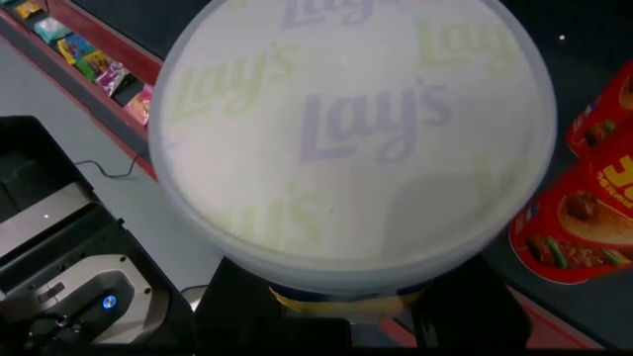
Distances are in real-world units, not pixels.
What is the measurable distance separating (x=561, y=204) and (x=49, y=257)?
564mm

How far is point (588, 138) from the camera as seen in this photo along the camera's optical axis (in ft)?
0.931

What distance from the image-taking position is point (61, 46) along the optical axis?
105.6 cm

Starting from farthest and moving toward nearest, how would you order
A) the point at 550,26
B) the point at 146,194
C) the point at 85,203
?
the point at 146,194, the point at 85,203, the point at 550,26

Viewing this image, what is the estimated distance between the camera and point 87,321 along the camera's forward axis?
0.400m

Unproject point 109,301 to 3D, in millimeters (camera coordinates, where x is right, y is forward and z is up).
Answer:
(-261, 412, -158)

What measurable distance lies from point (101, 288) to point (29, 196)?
18.4 centimetres

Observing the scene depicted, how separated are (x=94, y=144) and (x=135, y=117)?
68.9 cm

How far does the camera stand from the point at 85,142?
57.42 inches

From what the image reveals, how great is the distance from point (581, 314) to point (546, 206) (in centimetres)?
9.7

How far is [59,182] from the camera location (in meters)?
0.485

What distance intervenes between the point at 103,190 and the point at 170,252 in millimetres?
450

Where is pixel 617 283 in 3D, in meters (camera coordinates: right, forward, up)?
(0.223, 0.241, -0.078)

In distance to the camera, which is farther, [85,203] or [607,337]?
[85,203]

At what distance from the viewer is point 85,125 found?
149.8cm

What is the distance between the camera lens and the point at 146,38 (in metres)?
0.436

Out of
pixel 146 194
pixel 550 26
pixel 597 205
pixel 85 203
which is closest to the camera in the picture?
pixel 597 205

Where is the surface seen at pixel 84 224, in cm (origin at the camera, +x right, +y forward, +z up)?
(-32.5, 45.8, -6.8)

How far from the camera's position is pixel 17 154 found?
1.641 ft

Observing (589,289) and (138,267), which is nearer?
(589,289)

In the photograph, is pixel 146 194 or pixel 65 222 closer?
pixel 65 222

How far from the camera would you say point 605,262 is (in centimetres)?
18.6

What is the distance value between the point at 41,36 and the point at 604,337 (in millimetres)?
1533
